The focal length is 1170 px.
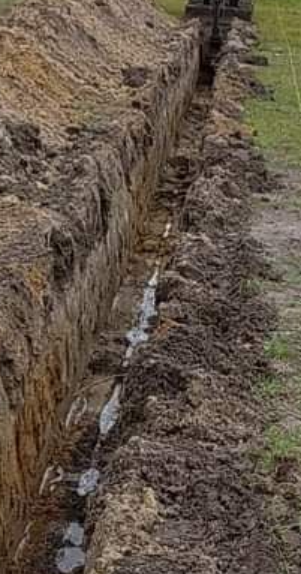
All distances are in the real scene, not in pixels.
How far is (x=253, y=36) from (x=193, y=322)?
13.9 metres

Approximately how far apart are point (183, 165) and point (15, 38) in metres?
2.83

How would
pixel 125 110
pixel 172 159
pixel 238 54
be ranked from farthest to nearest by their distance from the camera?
1. pixel 238 54
2. pixel 172 159
3. pixel 125 110

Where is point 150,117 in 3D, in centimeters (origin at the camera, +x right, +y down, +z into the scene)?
(0, -174, 1193)

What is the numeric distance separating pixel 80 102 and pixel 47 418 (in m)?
5.74

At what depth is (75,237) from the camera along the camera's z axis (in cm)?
755

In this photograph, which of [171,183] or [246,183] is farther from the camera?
[171,183]

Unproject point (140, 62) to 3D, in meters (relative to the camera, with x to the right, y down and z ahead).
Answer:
(-0.13, -2.82, 14.63)

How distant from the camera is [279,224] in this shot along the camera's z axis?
8.37 meters

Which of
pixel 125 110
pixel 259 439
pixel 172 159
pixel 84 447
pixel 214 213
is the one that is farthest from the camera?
pixel 172 159

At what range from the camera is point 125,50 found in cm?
1487

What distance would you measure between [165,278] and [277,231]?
1.30 meters

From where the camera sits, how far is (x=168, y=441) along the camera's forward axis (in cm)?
503

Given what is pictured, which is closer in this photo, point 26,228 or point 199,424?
point 199,424

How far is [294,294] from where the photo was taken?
687 cm

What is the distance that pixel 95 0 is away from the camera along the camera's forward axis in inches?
638

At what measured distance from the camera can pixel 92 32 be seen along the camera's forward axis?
1410cm

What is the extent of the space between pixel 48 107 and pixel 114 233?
2.06m

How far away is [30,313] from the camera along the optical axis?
20.7 feet

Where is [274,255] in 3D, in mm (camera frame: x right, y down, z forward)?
(814, -206, 7606)

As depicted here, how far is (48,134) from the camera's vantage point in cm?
1004

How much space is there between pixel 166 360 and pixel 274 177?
4.28 metres

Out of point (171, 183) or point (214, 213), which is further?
point (171, 183)
